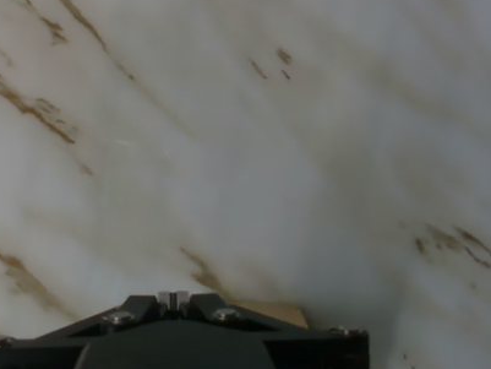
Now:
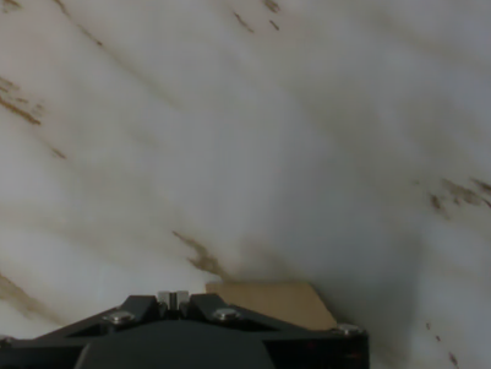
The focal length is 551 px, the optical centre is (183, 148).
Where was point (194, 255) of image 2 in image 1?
[197, 270]
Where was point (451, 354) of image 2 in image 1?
out of view
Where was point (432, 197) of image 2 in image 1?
[417, 240]
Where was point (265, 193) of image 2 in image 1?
[265, 221]
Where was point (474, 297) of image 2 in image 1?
[449, 335]
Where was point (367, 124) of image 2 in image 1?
[363, 169]
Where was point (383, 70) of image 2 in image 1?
[381, 122]
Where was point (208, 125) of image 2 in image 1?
[220, 157]
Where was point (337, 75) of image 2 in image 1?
[338, 123]
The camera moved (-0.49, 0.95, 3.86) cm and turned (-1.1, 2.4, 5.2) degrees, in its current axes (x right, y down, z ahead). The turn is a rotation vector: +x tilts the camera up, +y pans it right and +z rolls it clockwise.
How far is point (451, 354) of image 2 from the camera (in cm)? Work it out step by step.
Match in image 1: out of view, so can't triangulate
Depth ≈ 32.1 cm
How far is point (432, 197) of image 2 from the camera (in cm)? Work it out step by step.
Match in image 1: (417, 240)
Lens distortion: small
Without the rotation = (417, 240) rotated by (1.1, -2.4, -5.2) degrees = (396, 208)
Shift in x = 396 − 432 = -36 px
Pixels from centre = 396 − 183 = 213 px
Depth = (focal length × move right − pixels from centre × move ahead) ÷ shift = (551 × (-0.49) − 213 × 3.86) ÷ (-36) = (-269.99 − 822.18) ÷ (-36) = -1092.17 ÷ (-36) = 30.3 cm
